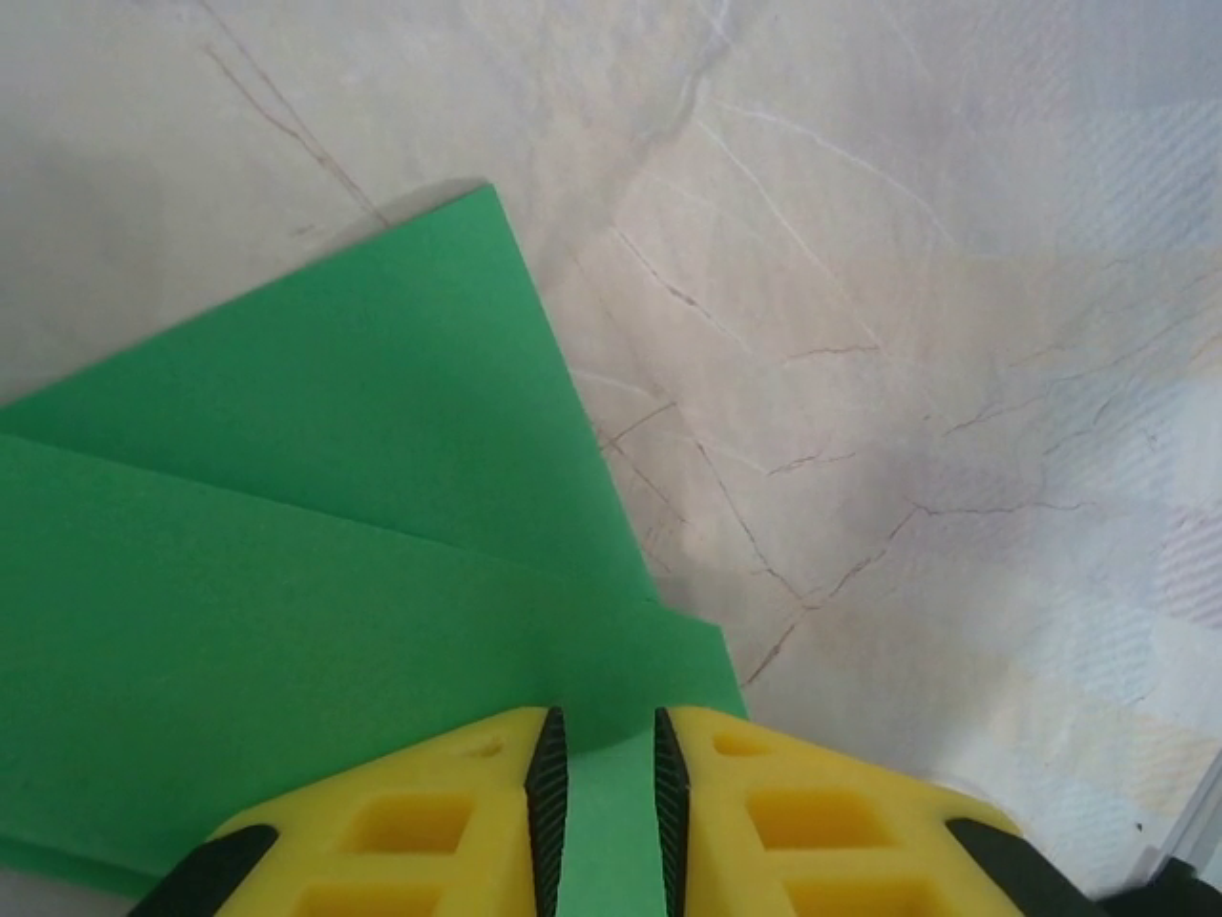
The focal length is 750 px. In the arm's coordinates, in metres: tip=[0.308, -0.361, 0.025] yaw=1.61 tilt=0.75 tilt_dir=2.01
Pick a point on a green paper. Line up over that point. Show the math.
Green paper: at (214, 648)
Going straight down, the gripper lands at: (590, 735)
Offset right in the picture: about -0.042 m
Offset up in the picture: about 0.025 m
Picture right, in the arm's axes = (cos(yaw), sin(yaw)) = (cos(1.61), sin(1.61)) = (-0.039, 0.999)
Picture up, in the arm's axes = (-sin(yaw), cos(yaw)) = (-0.999, -0.039)
Move = offset right * picture right + offset up * picture up = -0.042 * (-0.039, 0.999) + 0.025 * (-0.999, -0.039) = (-0.023, -0.043) m
Target = tip + move = (0.308, -0.361) + (-0.023, -0.043) = (0.285, -0.404) m
Distance to move = sqrt((-0.023)^2 + (-0.043)^2) = 0.049 m
Lined up already (within 0.02 m)? 0.049 >= 0.02, so no
